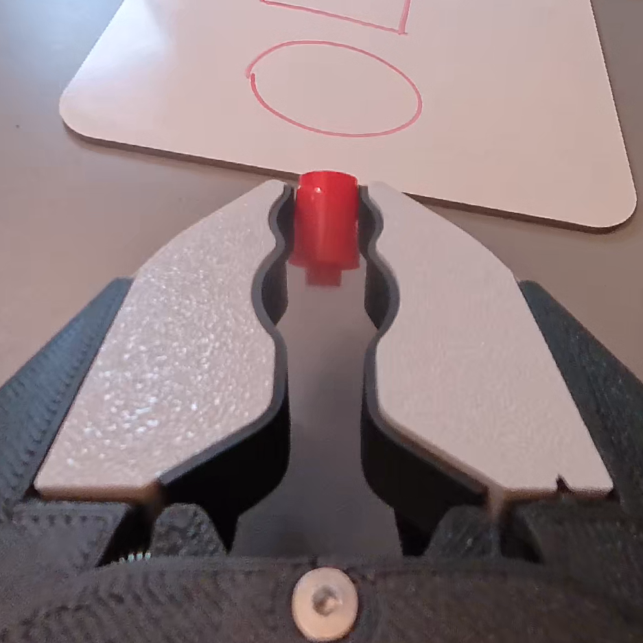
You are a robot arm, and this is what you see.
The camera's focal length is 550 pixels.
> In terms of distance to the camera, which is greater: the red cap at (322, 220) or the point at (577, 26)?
point at (577, 26)
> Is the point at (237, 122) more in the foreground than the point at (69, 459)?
No
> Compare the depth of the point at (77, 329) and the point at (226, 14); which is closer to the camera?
point at (77, 329)
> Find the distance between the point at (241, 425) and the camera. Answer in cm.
7.4
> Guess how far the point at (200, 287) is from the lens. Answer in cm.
9.4
